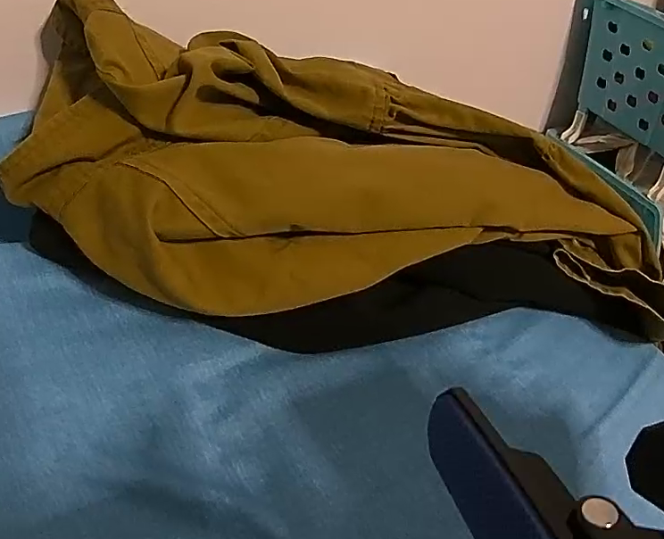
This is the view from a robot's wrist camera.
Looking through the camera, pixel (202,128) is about 25.5 cm away.
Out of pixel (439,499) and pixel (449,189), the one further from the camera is pixel (449,189).
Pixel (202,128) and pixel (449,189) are 12.8 cm apart.
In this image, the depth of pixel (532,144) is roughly 30.4 cm.
